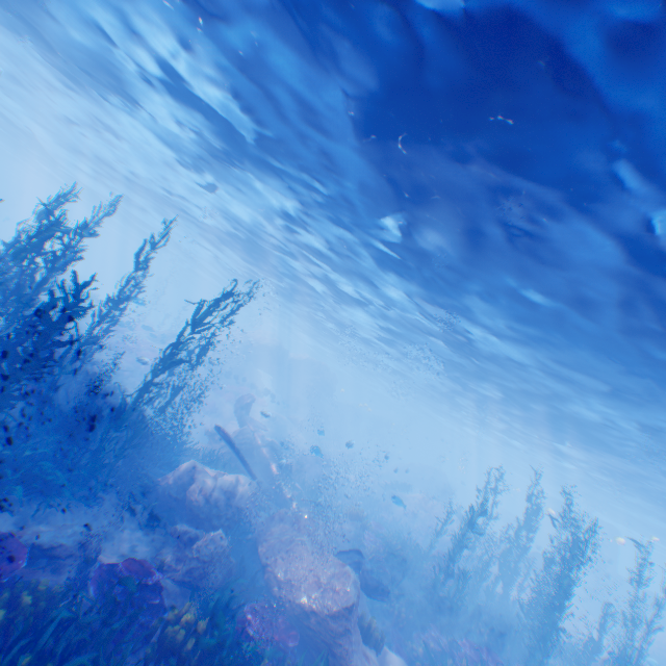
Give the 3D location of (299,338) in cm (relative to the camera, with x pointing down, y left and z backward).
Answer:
(103, 611, -6012)

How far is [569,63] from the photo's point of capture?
17.9 feet

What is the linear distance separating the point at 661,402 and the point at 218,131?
2048cm

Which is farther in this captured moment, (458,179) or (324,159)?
(324,159)

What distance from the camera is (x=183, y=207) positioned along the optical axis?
25266mm

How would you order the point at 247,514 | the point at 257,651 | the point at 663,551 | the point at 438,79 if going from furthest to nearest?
the point at 663,551, the point at 247,514, the point at 257,651, the point at 438,79

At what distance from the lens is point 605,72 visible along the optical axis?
532cm

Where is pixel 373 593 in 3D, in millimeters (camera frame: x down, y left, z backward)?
(9015, -1385, -11516)

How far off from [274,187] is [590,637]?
83.1 ft

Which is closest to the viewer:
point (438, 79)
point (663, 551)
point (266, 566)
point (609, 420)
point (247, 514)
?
point (438, 79)

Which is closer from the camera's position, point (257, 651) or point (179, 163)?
point (257, 651)

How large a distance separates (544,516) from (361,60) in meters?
57.6

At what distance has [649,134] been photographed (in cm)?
573

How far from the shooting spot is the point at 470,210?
9562 millimetres

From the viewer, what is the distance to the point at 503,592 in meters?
18.8

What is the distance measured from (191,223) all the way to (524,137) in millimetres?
26979

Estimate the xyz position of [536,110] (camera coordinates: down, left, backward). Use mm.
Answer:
(-4238, -3880, -6352)

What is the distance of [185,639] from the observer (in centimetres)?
681

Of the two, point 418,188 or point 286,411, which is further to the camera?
point 286,411

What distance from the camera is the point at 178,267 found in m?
64.2

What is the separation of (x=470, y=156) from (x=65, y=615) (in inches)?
489

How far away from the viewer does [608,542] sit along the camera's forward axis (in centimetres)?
3994

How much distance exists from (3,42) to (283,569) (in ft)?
88.6
